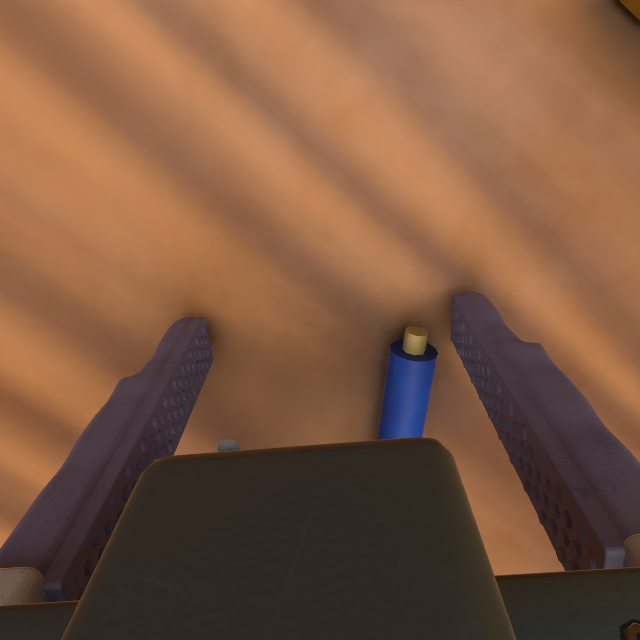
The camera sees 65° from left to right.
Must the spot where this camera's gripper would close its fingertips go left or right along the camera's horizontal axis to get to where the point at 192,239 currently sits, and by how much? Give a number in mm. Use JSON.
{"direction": "left", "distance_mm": 44}

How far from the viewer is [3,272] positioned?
166 millimetres

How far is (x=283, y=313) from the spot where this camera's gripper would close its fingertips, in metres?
0.02

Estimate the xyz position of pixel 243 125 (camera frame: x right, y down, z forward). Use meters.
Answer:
(-0.022, -0.057, 0.146)

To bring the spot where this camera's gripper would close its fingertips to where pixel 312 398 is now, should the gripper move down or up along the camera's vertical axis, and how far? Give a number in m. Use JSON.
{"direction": "down", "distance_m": 0.027}

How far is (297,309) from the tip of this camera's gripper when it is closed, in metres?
0.01

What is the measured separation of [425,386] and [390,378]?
0.039ft

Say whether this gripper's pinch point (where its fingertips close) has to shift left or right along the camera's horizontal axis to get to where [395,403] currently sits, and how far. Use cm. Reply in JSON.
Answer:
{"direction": "right", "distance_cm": 2.3}

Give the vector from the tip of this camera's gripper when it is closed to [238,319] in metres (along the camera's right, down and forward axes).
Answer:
(-0.031, -0.003, 0.004)

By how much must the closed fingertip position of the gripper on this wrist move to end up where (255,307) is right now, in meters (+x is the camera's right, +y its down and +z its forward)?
(-0.025, -0.007, 0.002)

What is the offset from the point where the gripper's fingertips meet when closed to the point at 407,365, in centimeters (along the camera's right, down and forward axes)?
(2.5, 1.2, -0.7)

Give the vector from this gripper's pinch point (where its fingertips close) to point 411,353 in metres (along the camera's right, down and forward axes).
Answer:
(0.027, 0.008, -0.004)

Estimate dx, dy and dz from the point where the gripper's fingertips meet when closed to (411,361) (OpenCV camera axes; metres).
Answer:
(0.027, 0.011, -0.008)

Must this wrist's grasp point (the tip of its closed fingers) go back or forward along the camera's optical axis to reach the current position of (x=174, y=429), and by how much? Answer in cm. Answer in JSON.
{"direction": "back", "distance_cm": 4.0}

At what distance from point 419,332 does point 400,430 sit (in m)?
0.04

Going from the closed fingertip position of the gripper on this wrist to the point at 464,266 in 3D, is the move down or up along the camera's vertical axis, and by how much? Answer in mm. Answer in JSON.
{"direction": "up", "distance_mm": 20}

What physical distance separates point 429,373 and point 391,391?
0.01 metres

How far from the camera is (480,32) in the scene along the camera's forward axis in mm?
136

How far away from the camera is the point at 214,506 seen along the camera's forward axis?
0.143ft

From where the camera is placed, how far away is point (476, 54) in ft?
0.45
